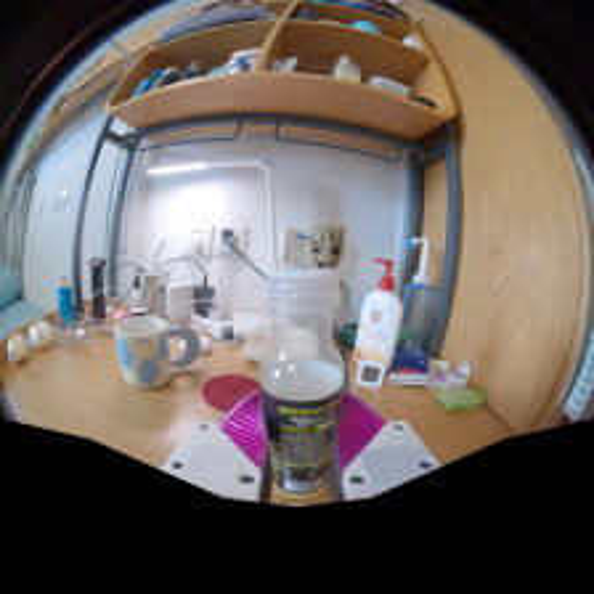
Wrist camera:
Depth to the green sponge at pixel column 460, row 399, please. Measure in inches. 10.4
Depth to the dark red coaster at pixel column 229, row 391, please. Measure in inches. 11.6
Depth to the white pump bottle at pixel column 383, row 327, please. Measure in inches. 14.6
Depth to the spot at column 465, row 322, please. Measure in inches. 14.3
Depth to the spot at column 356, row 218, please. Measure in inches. 23.1
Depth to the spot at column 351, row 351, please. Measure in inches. 19.0
